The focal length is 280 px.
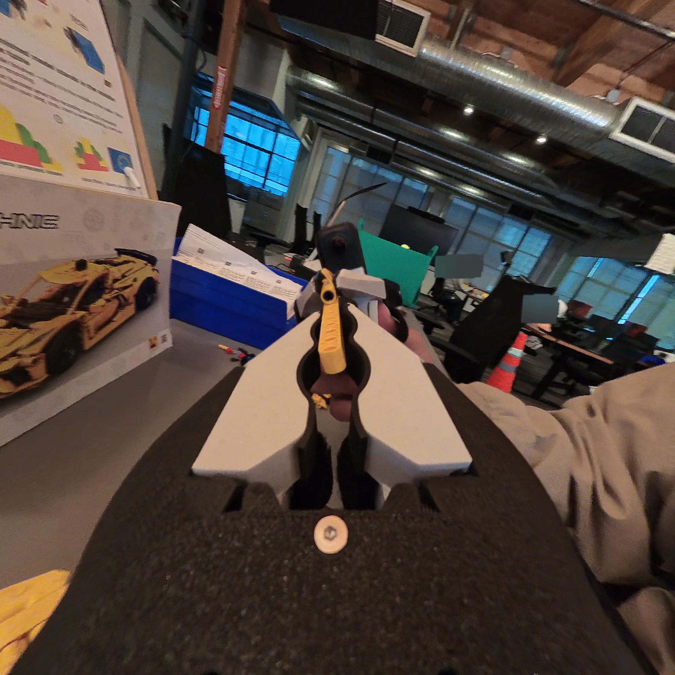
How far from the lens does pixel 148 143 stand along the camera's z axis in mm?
4238

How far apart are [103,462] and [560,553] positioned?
0.984 ft

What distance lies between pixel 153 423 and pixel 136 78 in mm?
5548

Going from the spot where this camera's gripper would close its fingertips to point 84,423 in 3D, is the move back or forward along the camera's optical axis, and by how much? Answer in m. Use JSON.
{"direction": "forward", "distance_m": 0.103}

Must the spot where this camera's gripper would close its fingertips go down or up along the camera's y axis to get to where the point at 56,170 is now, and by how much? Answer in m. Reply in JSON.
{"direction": "up", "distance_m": 0.136}

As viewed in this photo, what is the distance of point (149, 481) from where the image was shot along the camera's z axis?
0.201 feet

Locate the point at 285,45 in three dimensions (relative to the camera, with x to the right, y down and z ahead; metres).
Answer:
(-0.784, -4.388, 4.251)

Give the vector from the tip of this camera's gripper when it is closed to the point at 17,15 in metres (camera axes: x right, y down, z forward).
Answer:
(-0.259, -0.246, 0.077)

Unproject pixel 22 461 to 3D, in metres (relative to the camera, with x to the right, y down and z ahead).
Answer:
(-0.235, 0.093, 0.211)

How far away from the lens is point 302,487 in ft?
0.894

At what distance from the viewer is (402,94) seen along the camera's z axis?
430.5 cm

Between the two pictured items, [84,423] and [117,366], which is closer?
[84,423]

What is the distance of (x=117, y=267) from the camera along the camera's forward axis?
0.930 ft

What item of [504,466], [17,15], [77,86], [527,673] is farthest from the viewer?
[77,86]

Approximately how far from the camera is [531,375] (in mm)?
3691

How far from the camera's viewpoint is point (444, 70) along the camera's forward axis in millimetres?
2775

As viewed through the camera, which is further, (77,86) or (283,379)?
(77,86)

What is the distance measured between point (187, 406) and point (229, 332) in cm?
19.2

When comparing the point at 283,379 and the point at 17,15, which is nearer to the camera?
the point at 283,379

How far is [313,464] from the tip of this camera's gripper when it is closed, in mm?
211

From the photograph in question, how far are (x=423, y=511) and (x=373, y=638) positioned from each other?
0.020m

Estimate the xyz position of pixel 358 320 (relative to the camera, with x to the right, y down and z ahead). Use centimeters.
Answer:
(0.9, -0.7, 11.9)

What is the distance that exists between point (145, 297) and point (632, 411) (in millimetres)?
558

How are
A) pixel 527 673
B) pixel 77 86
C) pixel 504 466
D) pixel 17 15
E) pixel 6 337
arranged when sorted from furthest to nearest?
pixel 77 86 → pixel 17 15 → pixel 6 337 → pixel 504 466 → pixel 527 673

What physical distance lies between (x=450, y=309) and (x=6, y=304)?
527.9 centimetres

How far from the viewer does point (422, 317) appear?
155.7 centimetres

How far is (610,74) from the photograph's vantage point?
303.0 centimetres
